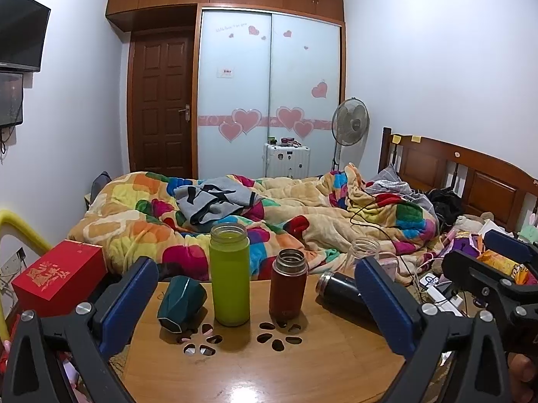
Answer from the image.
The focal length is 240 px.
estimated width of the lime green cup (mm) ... 61
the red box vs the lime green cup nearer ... lime green cup
